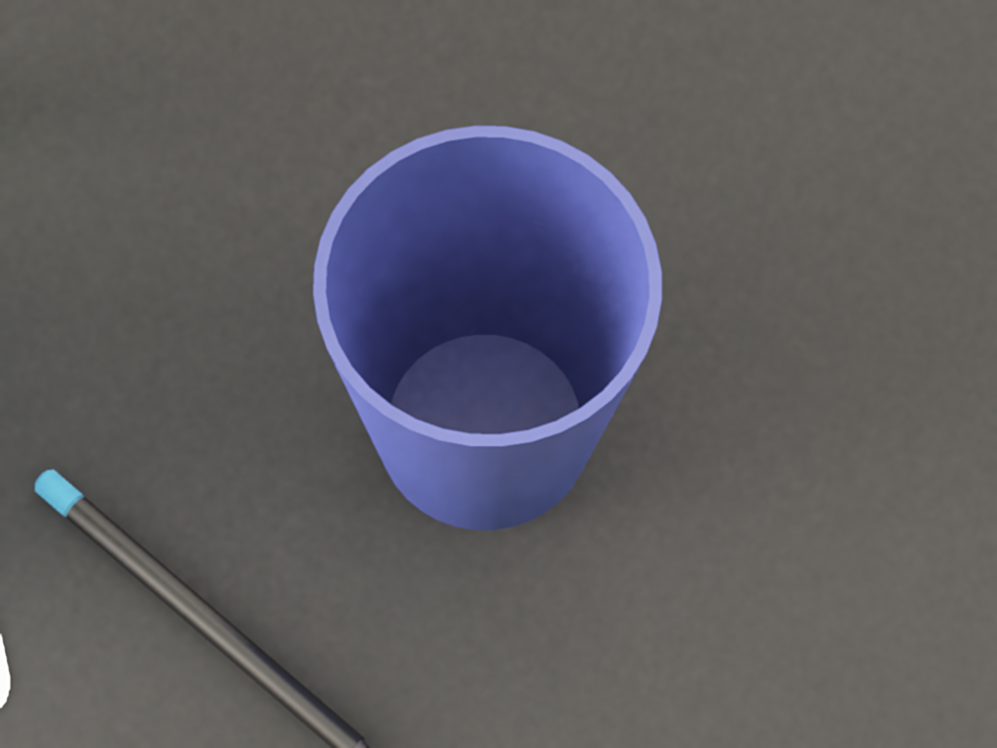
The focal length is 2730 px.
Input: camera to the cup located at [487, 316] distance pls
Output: 753 millimetres
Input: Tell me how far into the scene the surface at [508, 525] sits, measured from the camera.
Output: 743 millimetres
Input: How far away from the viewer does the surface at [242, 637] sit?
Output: 727 millimetres
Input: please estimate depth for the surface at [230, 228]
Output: 778 millimetres
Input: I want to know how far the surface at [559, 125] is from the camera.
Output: 791 millimetres
